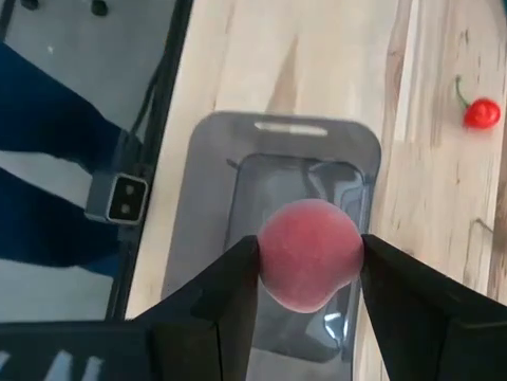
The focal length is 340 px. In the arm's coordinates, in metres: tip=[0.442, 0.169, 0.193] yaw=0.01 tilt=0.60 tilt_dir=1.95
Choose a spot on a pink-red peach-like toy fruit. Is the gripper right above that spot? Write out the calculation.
Pink-red peach-like toy fruit: pixel (310, 253)
Going straight down, the gripper lands at: (314, 249)
Offset right in the image ≈ 0.000 m
Offset up in the image ≈ -0.002 m
Image right, in the arm's axes = (cos(yaw), sin(yaw)) = (cos(0.01), sin(0.01)) = (1.000, 0.010)
Image up, in the arm's axes = (-sin(yaw), cos(yaw)) = (-0.010, 1.000)
Move = offset right × image right + offset up × image up = 0.000 × (1.000, 0.010) + (-0.002) × (-0.010, 1.000) = (0.000, -0.002) m
Goal = tip + move = (0.442, 0.169) + (0.000, -0.002) = (0.442, 0.167) m
Length of the move = √(0.000² + (-0.002)²) = 0.002 m
Lined up (within 0.02 m)? 0.002 < 0.02, so yes
